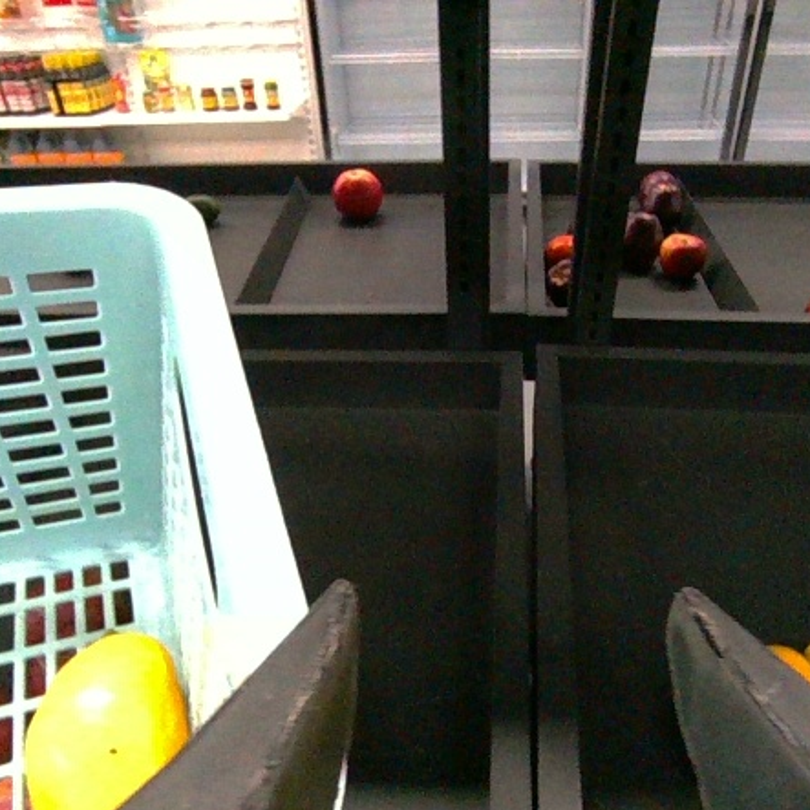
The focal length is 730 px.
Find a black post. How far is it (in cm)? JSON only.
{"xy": [620, 35], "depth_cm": 68.4}
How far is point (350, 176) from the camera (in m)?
1.352
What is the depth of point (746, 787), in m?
0.081
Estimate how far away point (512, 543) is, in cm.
63.8
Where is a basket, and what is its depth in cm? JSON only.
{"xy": [68, 465], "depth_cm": 35.9}
